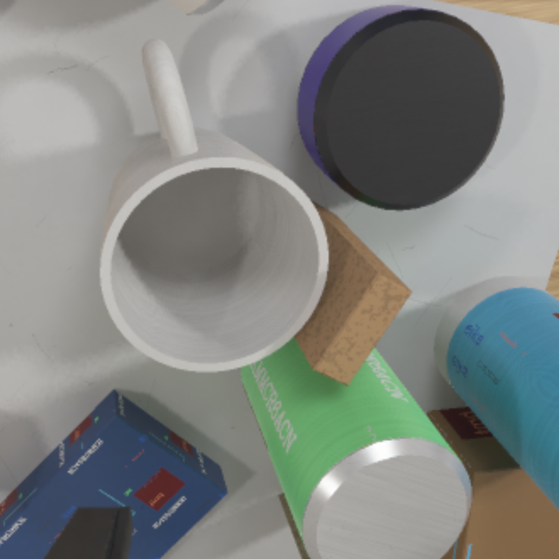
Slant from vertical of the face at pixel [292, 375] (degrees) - 0°
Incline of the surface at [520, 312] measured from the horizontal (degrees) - 90°
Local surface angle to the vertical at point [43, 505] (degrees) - 89°
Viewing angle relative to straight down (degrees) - 27°
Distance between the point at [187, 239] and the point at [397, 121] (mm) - 108 mm
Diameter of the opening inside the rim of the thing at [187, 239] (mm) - 77 mm
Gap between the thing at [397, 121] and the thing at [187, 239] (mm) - 20 mm
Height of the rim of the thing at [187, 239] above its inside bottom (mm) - 75 mm
